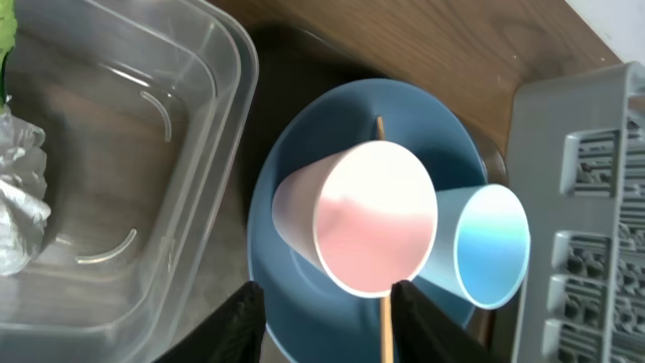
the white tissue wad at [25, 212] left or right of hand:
left
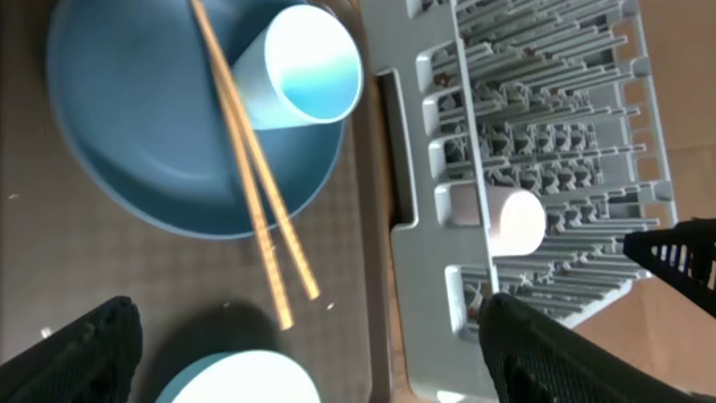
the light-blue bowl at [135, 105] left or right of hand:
left
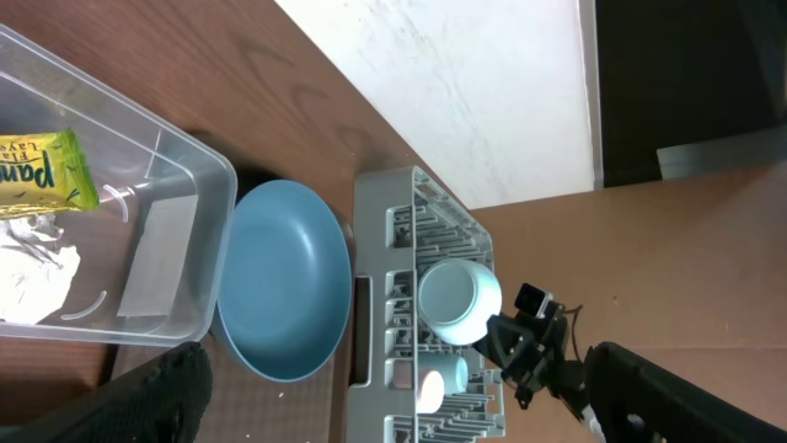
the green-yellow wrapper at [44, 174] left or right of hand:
left
